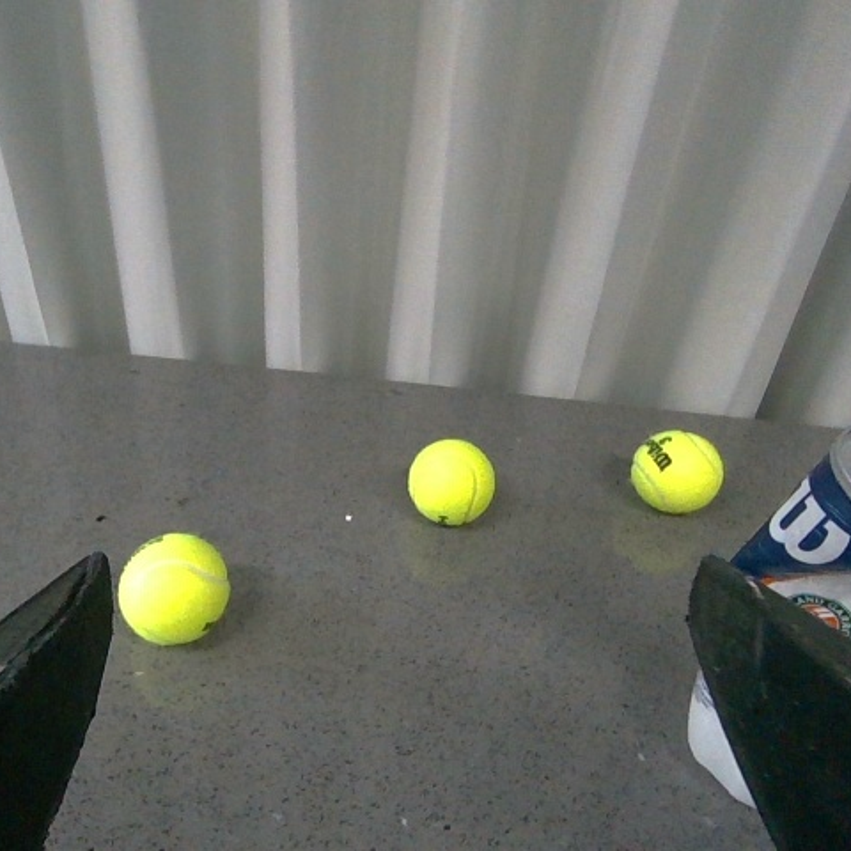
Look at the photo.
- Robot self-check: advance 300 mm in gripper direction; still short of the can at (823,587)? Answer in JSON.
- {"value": false}
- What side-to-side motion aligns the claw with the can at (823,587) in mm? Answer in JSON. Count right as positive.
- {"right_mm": 209}
